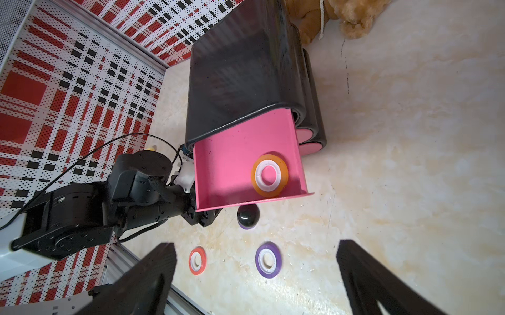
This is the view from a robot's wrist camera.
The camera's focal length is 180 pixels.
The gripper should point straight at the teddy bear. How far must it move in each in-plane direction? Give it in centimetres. right 18.6 / up 16.0
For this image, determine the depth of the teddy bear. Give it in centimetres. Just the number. 32.6
